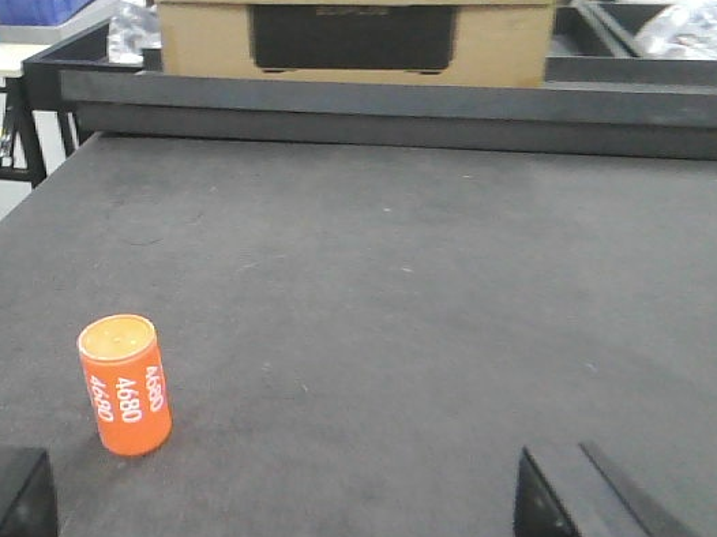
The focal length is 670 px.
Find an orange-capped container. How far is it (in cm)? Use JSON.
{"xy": [120, 352], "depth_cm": 39.8}
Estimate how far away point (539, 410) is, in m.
0.469
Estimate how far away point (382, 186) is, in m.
0.759
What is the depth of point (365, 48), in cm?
80.6
